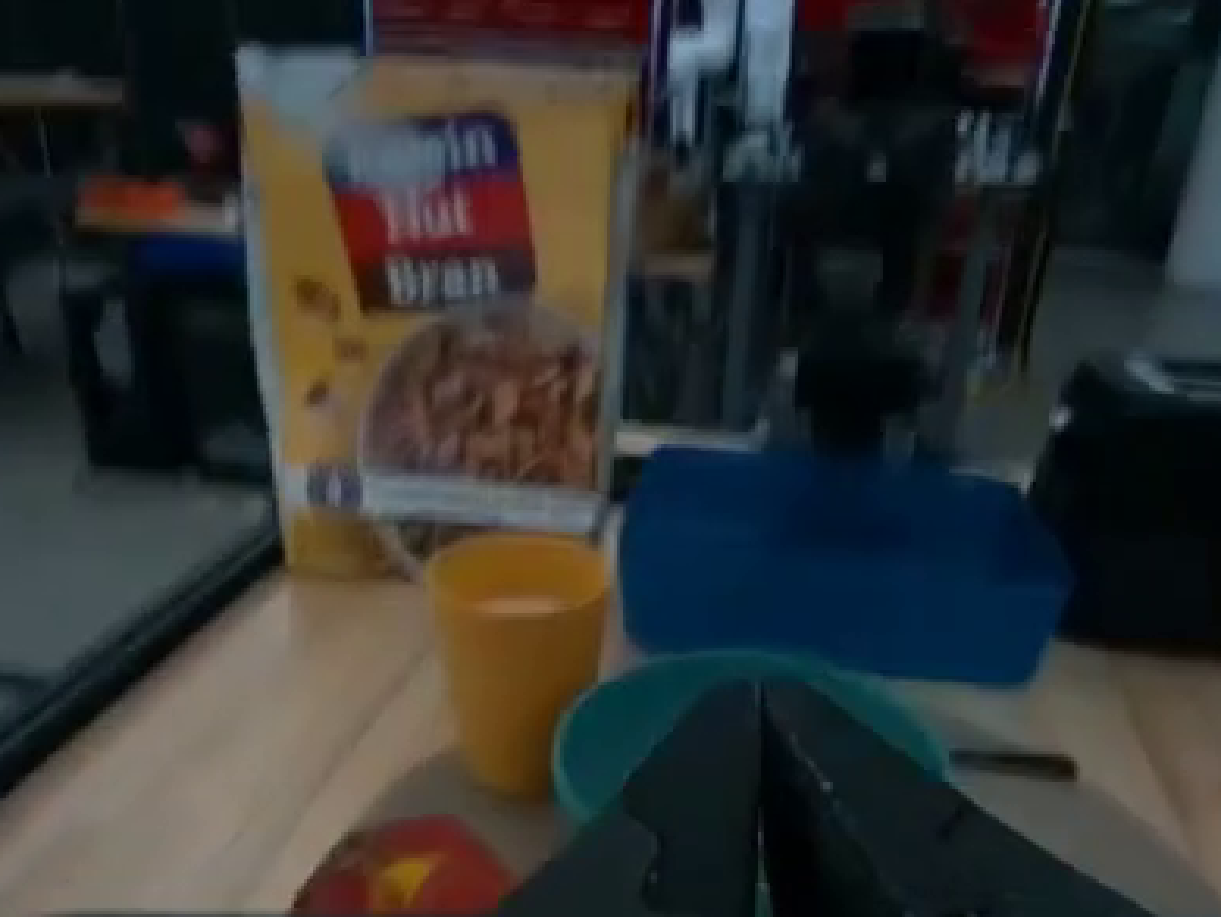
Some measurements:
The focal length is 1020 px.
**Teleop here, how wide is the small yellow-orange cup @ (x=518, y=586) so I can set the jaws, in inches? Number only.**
2.6

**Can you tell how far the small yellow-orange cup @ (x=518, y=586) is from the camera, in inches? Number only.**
18.7

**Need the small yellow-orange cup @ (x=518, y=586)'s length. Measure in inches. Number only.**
4.7

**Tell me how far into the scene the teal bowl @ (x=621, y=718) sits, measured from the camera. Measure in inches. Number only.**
16.7

